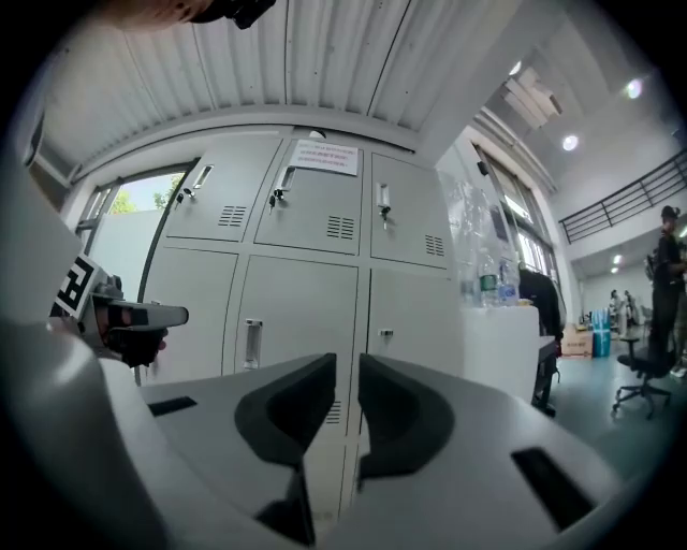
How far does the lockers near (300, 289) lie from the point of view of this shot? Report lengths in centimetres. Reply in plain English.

The lockers near (300, 289) lies at roughly 35.5 centimetres from the camera.

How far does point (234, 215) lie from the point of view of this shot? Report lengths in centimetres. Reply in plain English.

Point (234, 215) lies at roughly 36.5 centimetres from the camera.

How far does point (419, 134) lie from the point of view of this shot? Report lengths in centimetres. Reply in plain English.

Point (419, 134) lies at roughly 117.5 centimetres from the camera.

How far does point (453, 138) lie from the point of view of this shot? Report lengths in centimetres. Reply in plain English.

Point (453, 138) lies at roughly 97.0 centimetres from the camera.

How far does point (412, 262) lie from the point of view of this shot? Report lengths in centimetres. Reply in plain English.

Point (412, 262) lies at roughly 42.9 centimetres from the camera.

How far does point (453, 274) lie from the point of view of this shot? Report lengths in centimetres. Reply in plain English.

Point (453, 274) lies at roughly 45.0 centimetres from the camera.

